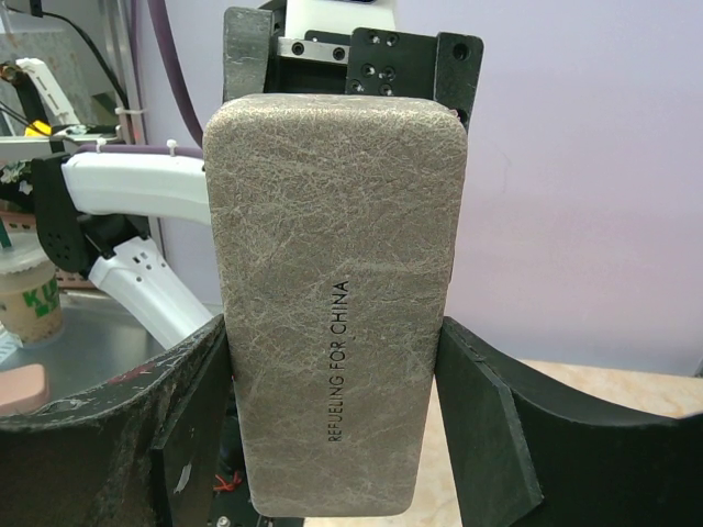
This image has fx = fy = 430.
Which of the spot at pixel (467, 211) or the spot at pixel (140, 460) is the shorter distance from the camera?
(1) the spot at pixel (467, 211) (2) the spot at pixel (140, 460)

2

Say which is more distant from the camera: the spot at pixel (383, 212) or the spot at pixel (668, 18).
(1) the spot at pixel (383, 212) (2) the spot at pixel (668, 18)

2

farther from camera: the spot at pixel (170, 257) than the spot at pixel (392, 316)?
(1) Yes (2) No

1

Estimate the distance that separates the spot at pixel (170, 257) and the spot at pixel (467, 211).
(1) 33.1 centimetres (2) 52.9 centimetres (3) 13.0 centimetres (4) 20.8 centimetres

2

